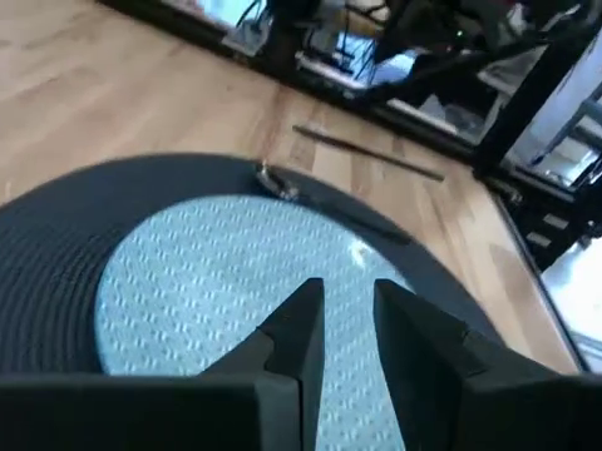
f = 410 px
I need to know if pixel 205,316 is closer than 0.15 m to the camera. nope
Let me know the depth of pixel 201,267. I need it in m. approx. 0.260 m
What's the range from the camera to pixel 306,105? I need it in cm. approx. 59.4 cm
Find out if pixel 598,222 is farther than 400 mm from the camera yep
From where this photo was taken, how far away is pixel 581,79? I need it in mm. approx. 3189 mm
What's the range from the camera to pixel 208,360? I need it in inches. approx. 8.5 in
